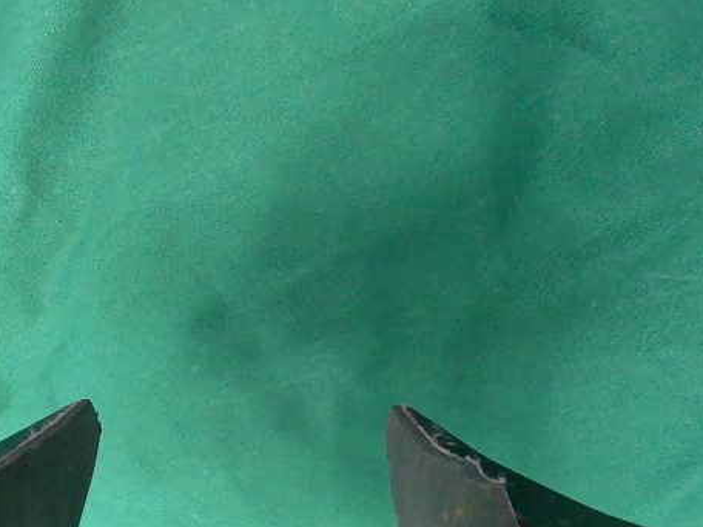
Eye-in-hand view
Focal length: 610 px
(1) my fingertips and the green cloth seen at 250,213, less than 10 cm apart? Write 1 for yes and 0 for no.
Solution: 1
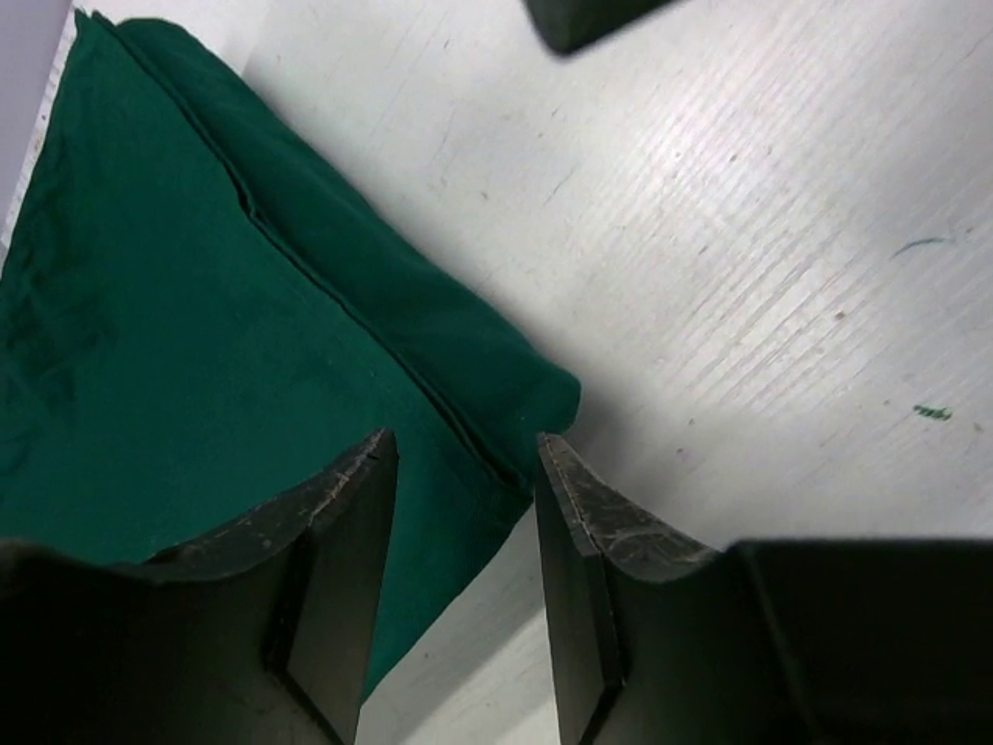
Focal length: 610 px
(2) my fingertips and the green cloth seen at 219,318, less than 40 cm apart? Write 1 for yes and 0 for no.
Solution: 1
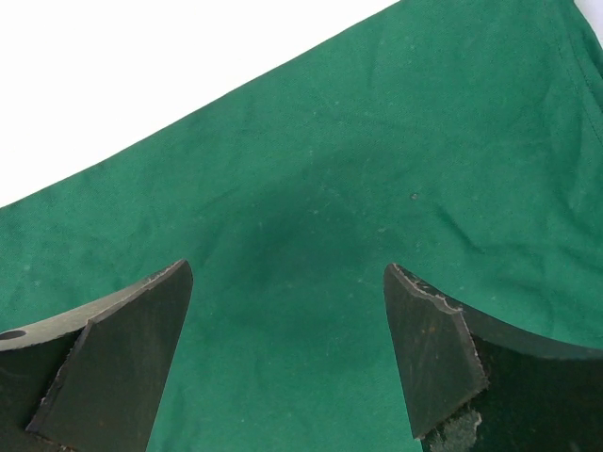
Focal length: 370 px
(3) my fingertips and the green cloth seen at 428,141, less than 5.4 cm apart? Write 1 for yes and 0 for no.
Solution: 0
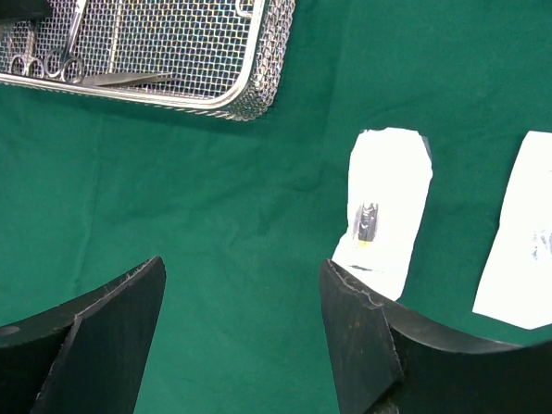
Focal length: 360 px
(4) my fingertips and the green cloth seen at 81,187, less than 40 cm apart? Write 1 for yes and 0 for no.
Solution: 1
